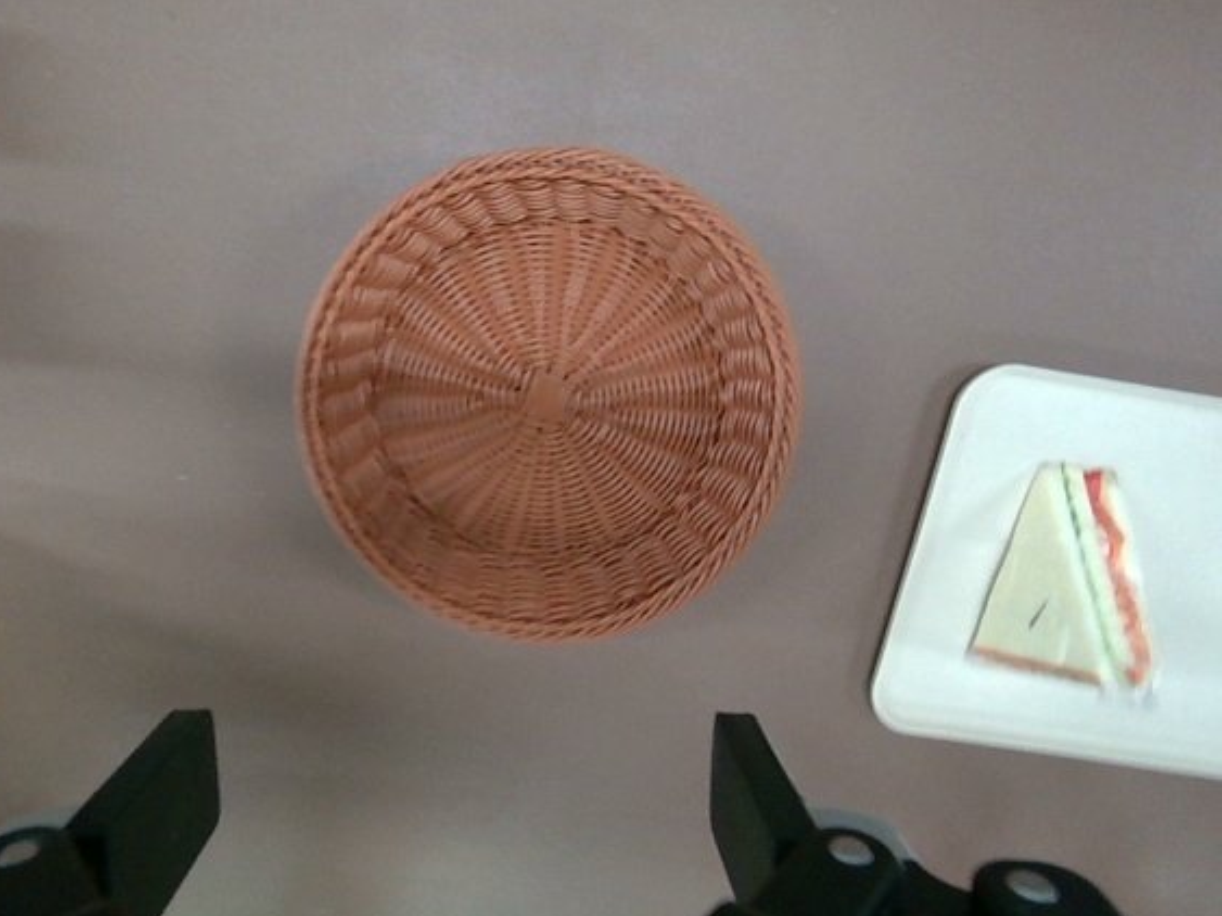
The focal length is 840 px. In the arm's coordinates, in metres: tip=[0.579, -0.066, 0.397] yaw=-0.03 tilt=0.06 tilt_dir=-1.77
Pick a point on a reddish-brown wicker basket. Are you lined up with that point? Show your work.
Reddish-brown wicker basket: at (550, 385)
Where the gripper would land: (516, 405)
Error right in the picture: about 0.022 m
Error up in the picture: about 0.013 m
Picture right, in the arm's axes = (cos(yaw), sin(yaw)) = (cos(-0.03), sin(-0.03)) = (1.000, -0.030)
Picture up, in the arm's axes = (-sin(yaw), cos(yaw)) = (0.030, 1.000)
Move = error right * picture right + error up * picture up = 0.022 * (1.000, -0.030) + 0.013 * (0.030, 1.000) = (0.022, 0.012) m
Goal = tip + move = (0.579, -0.066) + (0.022, 0.012) = (0.601, -0.054) m
Distance to move = sqrt(0.022^2 + 0.012^2) = 0.025 m
Lined up (within 0.02 m)? 0.025 >= 0.02, so no
